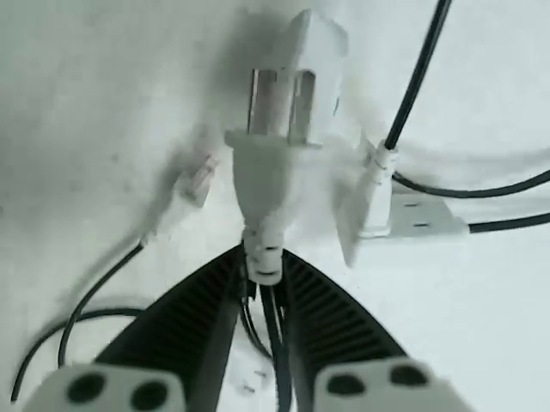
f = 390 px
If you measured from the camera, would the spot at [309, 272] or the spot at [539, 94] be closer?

The spot at [309, 272].

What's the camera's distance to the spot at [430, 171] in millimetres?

187 mm.

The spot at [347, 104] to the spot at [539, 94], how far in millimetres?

87 mm.

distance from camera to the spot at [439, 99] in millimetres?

175 mm.

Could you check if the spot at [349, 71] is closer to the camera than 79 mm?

No.

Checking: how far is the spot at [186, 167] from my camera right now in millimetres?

179 mm.

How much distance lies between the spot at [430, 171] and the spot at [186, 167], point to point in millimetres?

115 mm.

